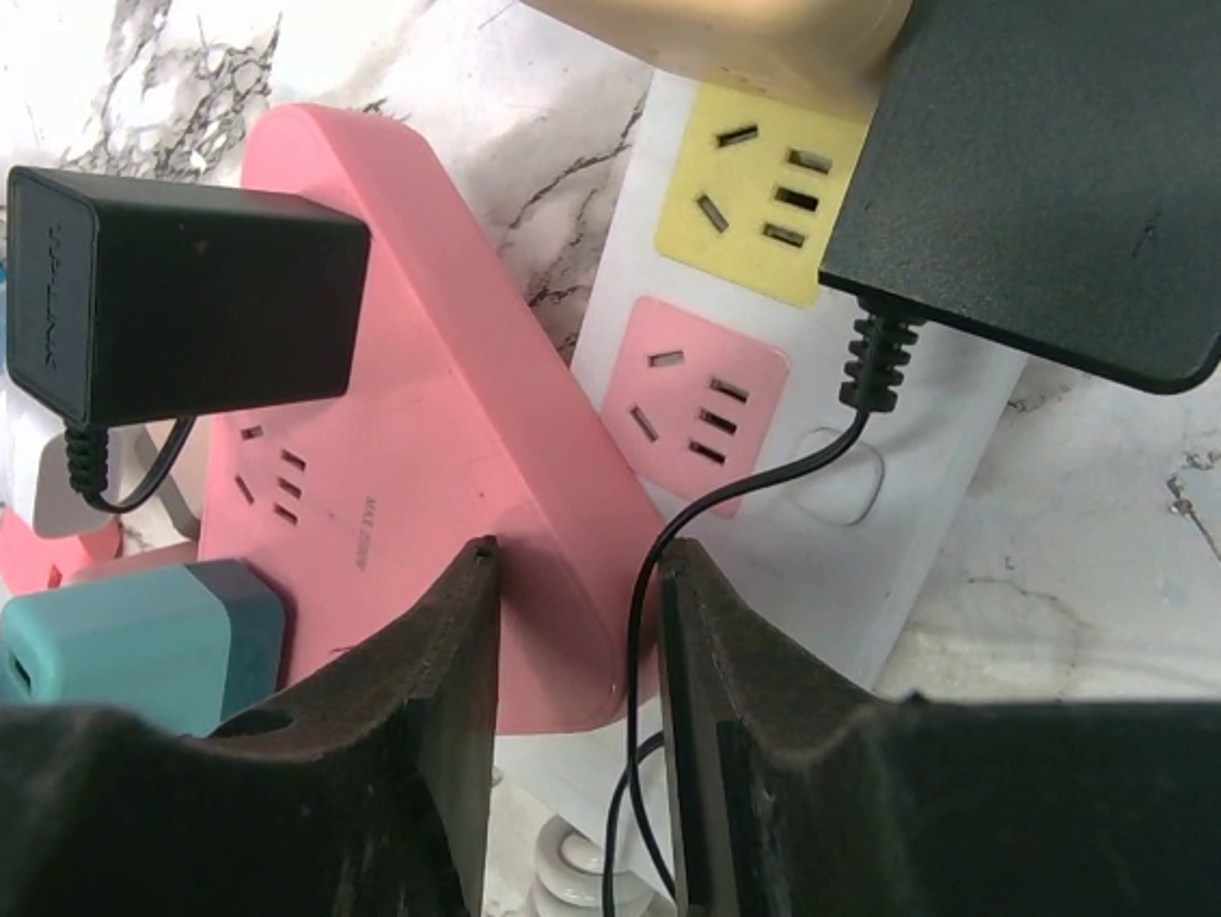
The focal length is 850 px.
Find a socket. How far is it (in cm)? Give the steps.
Location: (695, 389)
Endpoints: (658, 483), (717, 323)
Span in pixels = √((717 − 658)² + (483 − 323)²) = 171 px
True span ≈ 3.2 cm
Depth = focal length × true span / span in pixels = 850 × 3.2 / 171 = 15.9 cm
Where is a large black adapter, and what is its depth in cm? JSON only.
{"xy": [162, 298], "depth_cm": 12.3}
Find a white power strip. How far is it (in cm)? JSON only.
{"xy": [829, 553], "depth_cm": 15.0}
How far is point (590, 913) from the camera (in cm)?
20.5
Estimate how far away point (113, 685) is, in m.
0.150
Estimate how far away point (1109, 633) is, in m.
0.155
